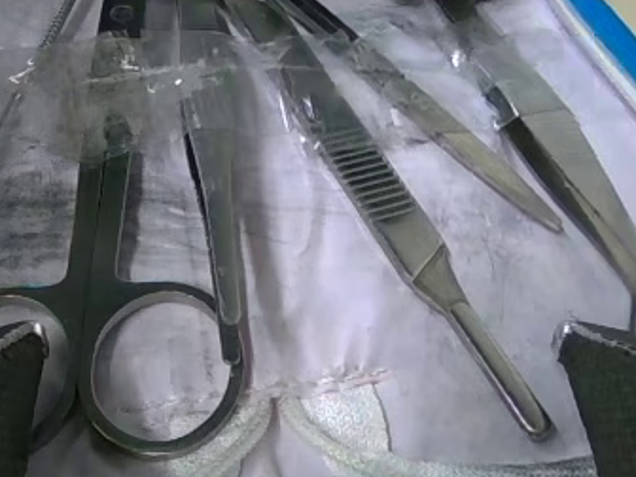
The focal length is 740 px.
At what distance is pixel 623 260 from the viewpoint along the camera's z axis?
0.121m

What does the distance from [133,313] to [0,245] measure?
0.081 ft

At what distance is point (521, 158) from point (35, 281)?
0.085 metres

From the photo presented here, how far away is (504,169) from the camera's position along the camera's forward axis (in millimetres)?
135

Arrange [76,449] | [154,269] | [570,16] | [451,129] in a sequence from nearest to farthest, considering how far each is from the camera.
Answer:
1. [76,449]
2. [154,269]
3. [451,129]
4. [570,16]

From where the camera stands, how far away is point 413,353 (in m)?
0.107

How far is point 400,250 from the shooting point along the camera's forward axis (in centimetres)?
11.8

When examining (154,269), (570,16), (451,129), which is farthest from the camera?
(570,16)

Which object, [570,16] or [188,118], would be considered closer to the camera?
[188,118]

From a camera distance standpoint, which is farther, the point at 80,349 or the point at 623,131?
the point at 623,131

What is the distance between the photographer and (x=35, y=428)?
92 millimetres

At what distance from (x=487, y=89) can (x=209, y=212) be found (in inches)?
2.50

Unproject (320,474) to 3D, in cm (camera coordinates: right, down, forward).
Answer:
(0.0, 3.0, 9.4)

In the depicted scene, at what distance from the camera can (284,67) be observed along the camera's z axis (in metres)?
0.147

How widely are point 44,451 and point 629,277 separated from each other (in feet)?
0.293

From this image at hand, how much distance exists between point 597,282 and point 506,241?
0.015 meters

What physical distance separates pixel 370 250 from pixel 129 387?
4.3 cm

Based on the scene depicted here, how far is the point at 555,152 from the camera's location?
0.442 feet

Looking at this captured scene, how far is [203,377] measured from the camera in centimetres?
10.1

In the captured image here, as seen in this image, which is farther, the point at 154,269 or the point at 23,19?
the point at 23,19

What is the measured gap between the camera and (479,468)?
0.096m

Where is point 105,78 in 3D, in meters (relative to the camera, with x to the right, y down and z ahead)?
(-0.040, -0.030, 0.139)

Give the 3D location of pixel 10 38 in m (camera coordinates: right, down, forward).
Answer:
(-0.061, -0.039, 0.145)
